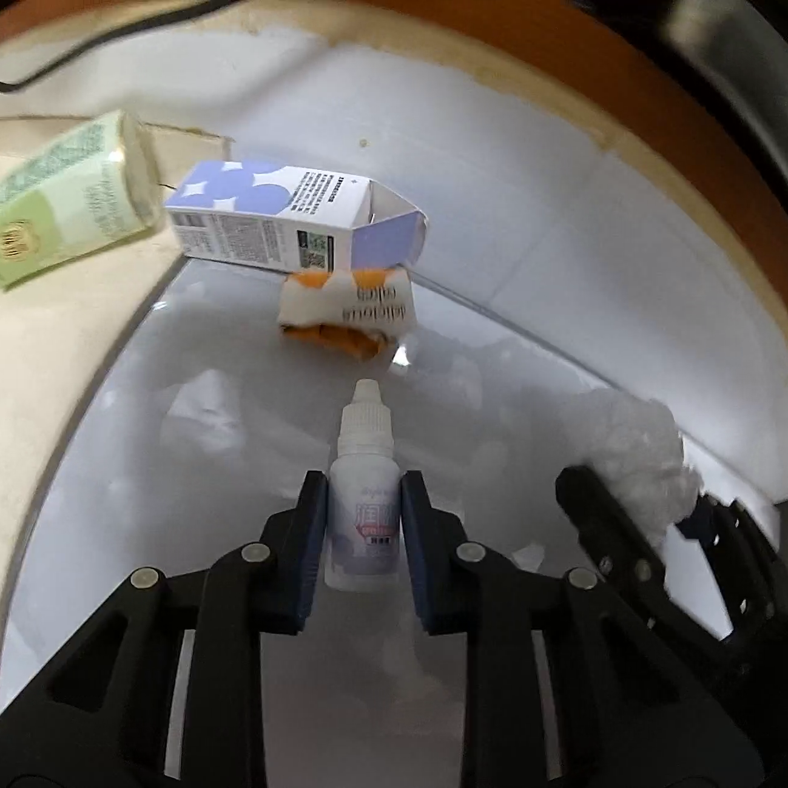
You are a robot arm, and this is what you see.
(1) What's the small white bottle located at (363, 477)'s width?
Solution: 21 mm.
